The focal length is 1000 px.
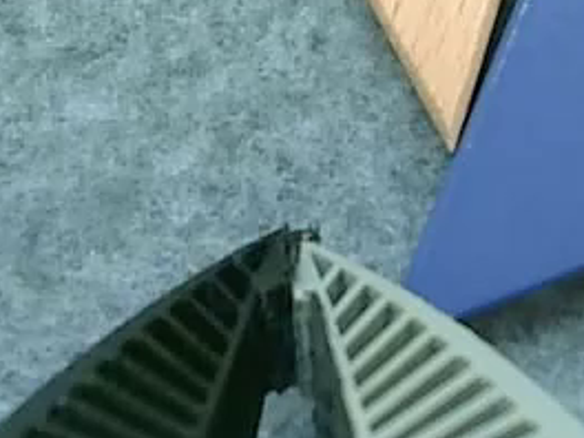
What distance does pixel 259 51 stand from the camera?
0.134 metres

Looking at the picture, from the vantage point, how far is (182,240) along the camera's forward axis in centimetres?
13.6

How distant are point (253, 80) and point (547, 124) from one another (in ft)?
0.131

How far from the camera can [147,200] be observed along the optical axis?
0.449 ft

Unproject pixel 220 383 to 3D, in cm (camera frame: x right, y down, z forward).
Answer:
(-0.7, 1.6, 10.1)

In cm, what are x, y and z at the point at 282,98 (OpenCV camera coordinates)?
(-0.1, -1.6, 13.4)

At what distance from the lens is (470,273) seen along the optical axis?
12.1 centimetres

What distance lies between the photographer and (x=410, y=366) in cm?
10.0

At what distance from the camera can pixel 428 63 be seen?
0.398ft

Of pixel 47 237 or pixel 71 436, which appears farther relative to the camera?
pixel 47 237

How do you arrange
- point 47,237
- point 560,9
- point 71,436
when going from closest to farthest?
point 71,436, point 560,9, point 47,237

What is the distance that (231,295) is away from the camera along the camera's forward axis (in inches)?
4.48

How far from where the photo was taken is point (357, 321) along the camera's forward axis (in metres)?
0.112

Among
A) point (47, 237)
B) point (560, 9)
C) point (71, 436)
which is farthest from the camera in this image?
point (47, 237)

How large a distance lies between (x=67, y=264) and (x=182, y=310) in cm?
3.2

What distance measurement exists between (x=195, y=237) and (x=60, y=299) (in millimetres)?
20

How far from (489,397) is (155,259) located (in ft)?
0.186

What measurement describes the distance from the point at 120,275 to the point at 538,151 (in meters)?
0.058

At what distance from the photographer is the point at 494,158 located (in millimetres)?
120

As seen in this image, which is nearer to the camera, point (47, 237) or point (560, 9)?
point (560, 9)

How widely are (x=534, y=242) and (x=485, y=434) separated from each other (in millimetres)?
34

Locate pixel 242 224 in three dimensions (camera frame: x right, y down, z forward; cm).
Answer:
(-0.7, 0.1, 13.5)
